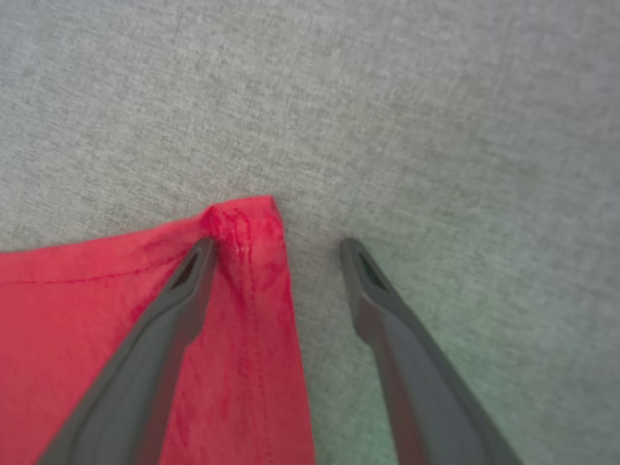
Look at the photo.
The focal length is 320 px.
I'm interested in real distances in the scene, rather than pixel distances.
the spot at column 555, row 294 distance from the spot at column 198, row 61	12.5 cm
lens-to-spot at column 573, row 427 distance	9.6 cm
estimated 3D distance, the spot at column 516, row 340 to the spot at column 397, row 237	4.5 cm
